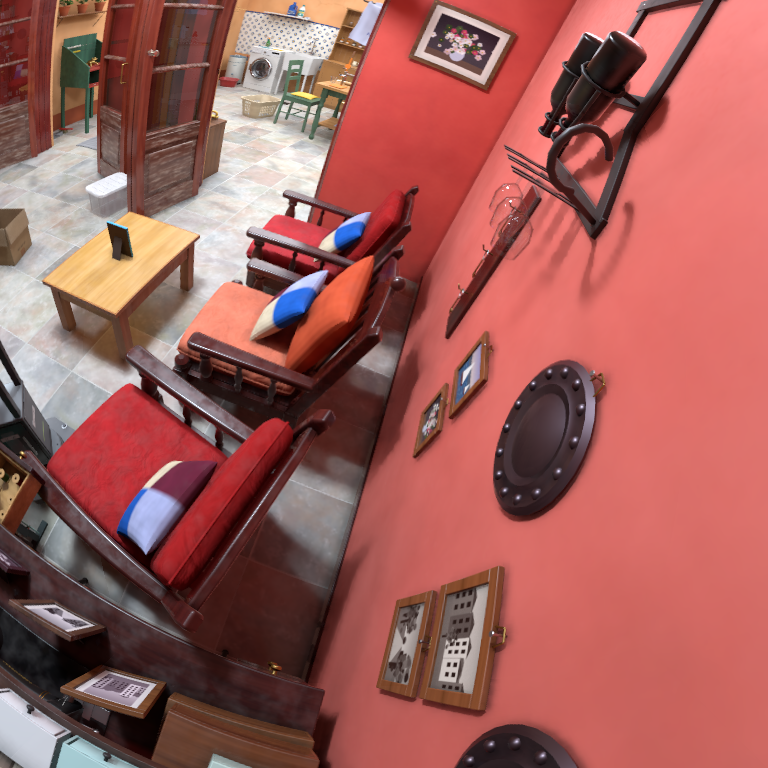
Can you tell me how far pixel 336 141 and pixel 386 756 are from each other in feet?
9.263

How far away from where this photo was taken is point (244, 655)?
3.610ft

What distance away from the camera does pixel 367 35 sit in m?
1.814

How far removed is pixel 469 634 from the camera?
423 mm

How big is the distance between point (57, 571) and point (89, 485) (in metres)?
0.433

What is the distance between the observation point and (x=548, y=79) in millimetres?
1223

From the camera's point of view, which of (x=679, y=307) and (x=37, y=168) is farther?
(x=37, y=168)

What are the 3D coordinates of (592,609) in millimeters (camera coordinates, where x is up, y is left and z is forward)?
(-208, -192, 276)

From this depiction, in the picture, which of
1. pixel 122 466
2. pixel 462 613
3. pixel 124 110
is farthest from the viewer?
pixel 124 110

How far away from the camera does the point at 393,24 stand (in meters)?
1.528

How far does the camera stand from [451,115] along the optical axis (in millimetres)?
1900

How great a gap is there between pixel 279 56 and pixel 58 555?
7360 mm

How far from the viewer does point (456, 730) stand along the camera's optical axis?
0.334m

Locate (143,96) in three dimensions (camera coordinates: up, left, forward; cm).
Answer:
(173.3, 145.0, 153.1)

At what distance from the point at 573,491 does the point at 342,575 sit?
1.148 m

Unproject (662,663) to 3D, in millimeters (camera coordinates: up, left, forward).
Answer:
(-206, -206, 176)

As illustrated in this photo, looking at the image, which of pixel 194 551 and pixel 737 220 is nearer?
pixel 737 220

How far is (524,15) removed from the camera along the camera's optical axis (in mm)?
1325

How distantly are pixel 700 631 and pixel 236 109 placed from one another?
6331mm

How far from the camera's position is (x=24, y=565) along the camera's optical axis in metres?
0.523

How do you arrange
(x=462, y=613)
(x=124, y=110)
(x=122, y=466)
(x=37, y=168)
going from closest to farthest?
1. (x=462, y=613)
2. (x=122, y=466)
3. (x=124, y=110)
4. (x=37, y=168)

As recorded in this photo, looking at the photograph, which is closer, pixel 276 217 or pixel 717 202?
pixel 717 202

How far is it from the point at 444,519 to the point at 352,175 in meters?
2.351
